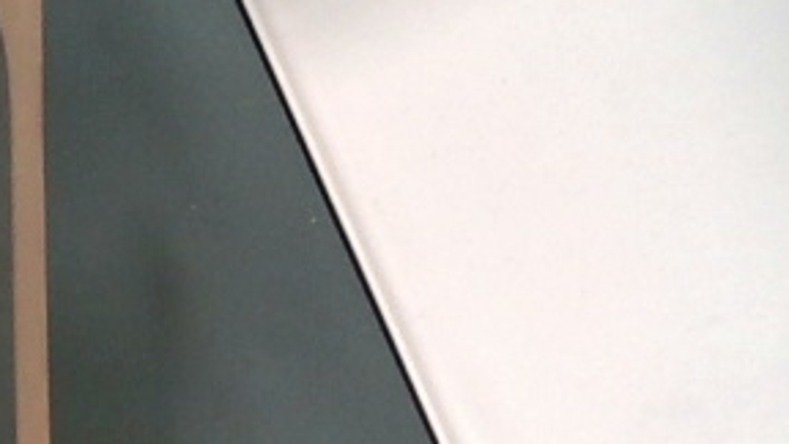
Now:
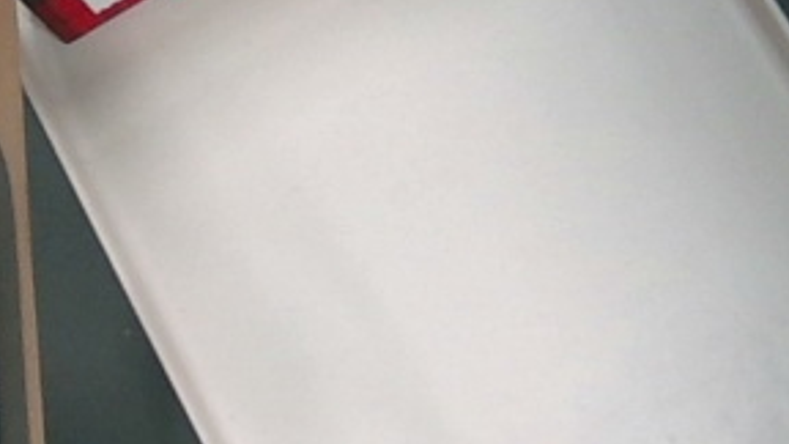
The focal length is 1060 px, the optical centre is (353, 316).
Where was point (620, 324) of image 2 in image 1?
out of view
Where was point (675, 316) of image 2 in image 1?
out of view
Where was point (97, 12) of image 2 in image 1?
out of view
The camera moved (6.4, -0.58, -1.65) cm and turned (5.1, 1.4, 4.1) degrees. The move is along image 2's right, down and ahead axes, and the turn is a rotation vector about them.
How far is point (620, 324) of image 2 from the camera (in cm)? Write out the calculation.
In image 1: out of view, so can't triangulate
Depth ≈ 39.6 cm
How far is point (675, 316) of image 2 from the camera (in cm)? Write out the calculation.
In image 1: out of view, so can't triangulate
Depth ≈ 39.4 cm
